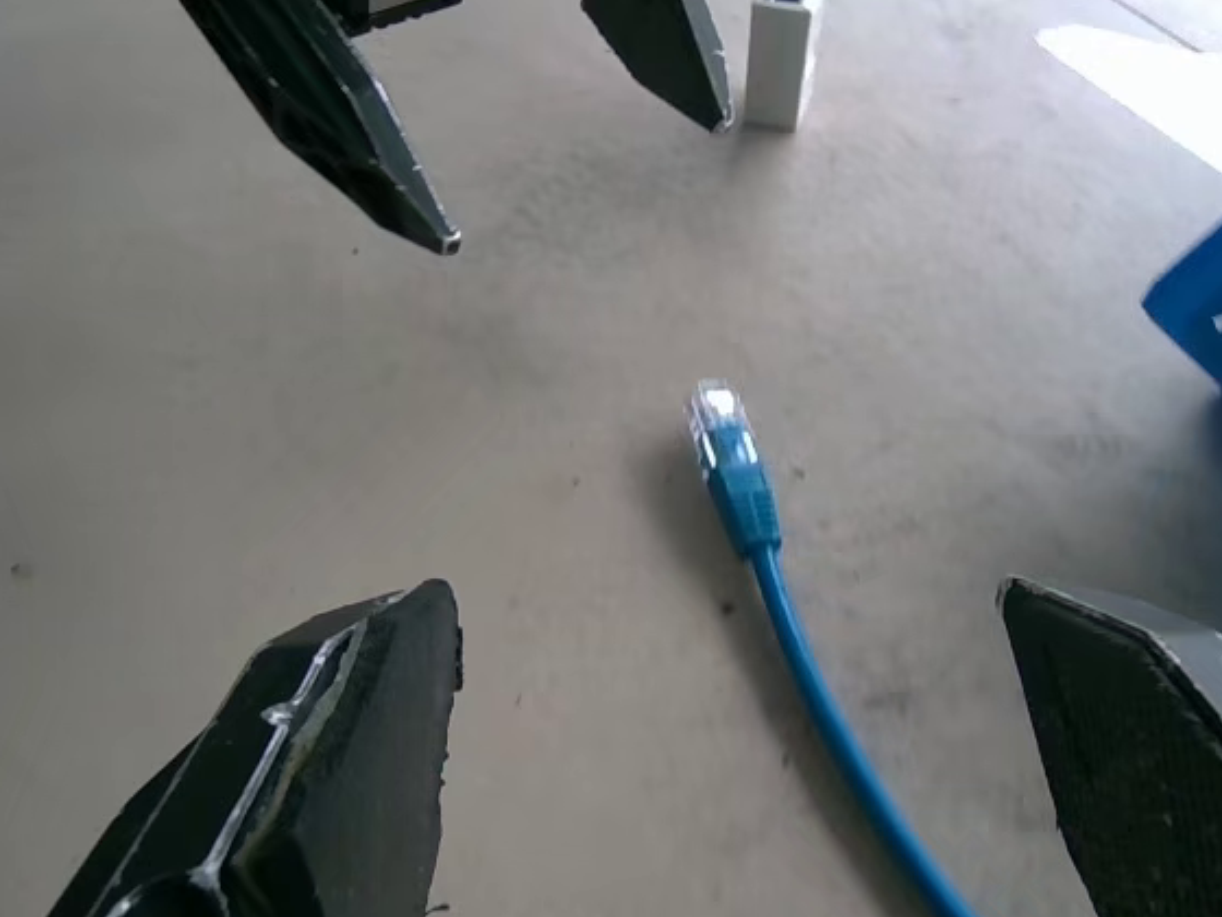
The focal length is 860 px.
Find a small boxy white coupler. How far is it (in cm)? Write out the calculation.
Position in the image: (767, 86)
Opposite edges: (749, 55), (814, 63)
Size in the image = √((814 − 749)² + (63 − 55)²) = 65 px
Real size ≈ 1.9 cm
Distance from the camera = focal length × real size ÷ size in the image = 860 × 1.9 ÷ 65 = 25.1 cm
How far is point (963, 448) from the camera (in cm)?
19.5
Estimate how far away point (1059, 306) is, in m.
0.218
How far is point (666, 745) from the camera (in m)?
0.159
